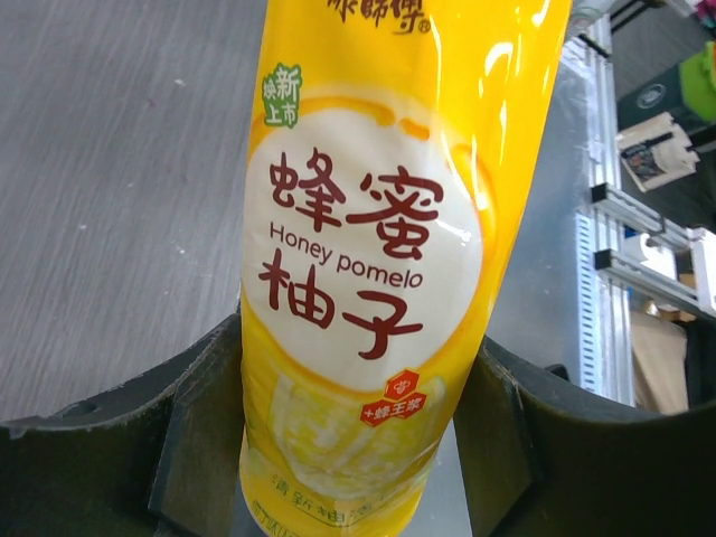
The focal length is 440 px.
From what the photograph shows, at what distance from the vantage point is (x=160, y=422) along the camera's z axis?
75mm

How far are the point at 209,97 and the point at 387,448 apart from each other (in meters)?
0.39

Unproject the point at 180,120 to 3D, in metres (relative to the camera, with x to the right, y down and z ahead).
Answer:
(-0.158, -0.133, 0.387)

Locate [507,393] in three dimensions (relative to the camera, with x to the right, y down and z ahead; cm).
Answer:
(2.9, 2.4, 8.6)

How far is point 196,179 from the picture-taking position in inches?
15.02

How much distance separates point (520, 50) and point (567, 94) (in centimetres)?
78.5

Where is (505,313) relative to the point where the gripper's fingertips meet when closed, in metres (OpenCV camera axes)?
(0.182, 0.034, 0.388)

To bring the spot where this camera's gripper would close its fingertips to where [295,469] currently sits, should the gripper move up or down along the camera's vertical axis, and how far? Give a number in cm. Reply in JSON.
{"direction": "down", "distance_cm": 3.2}

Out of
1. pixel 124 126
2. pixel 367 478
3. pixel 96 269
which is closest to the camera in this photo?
pixel 367 478

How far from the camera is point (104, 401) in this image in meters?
0.08

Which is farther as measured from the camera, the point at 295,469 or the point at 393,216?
the point at 295,469

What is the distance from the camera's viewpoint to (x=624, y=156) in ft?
8.15

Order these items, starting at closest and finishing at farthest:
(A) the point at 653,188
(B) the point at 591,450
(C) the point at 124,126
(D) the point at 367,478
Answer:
(B) the point at 591,450, (D) the point at 367,478, (C) the point at 124,126, (A) the point at 653,188

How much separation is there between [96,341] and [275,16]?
1.033 ft

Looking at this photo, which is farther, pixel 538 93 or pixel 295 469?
pixel 295 469

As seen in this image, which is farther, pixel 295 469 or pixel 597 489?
pixel 295 469

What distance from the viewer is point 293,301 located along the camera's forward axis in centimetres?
8.7

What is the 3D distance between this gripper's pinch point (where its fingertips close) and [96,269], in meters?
0.26

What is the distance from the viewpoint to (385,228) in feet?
0.25

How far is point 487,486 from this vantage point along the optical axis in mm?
99

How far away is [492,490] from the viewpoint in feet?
0.31

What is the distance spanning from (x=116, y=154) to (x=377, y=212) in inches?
13.88

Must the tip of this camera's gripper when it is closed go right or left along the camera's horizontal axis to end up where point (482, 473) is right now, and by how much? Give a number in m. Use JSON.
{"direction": "right", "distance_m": 0.033}

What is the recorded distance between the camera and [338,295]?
3.24 inches

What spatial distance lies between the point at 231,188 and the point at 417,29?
355mm

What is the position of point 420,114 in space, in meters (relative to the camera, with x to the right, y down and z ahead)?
(0.010, -0.024, 0.068)

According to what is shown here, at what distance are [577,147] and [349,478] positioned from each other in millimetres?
749
